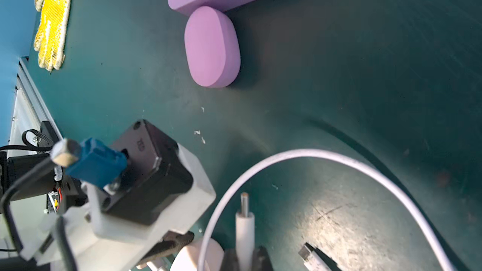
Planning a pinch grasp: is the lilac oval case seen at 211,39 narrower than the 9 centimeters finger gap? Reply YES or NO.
YES
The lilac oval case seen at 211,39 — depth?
7.7 inches
